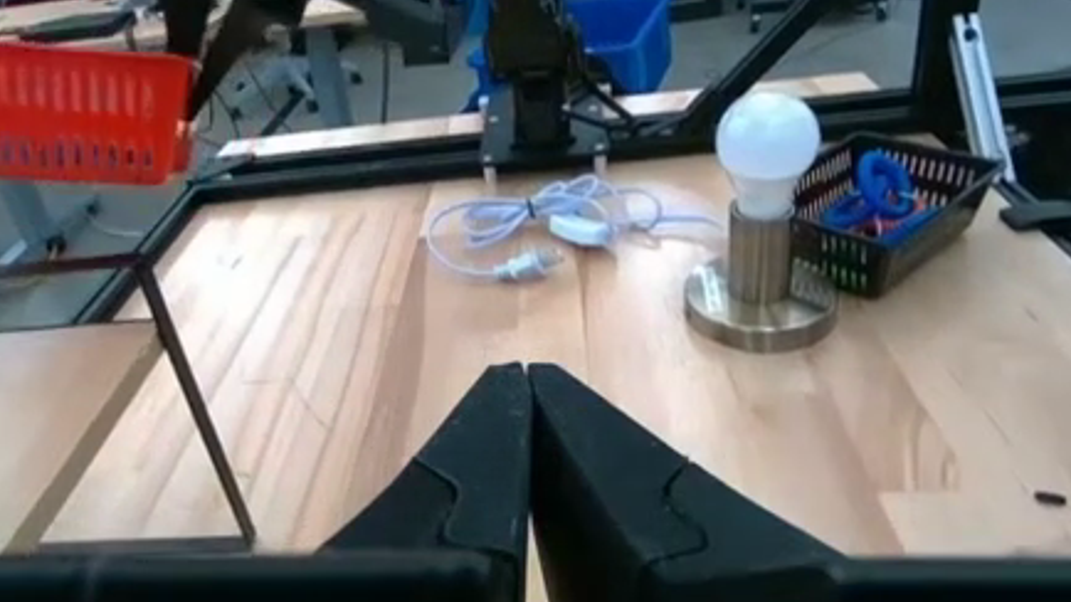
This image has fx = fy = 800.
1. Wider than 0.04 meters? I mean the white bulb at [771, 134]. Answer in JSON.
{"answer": true}
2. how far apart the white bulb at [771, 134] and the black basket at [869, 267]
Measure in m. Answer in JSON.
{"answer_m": 0.129}
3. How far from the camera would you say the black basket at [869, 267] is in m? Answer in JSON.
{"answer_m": 0.522}
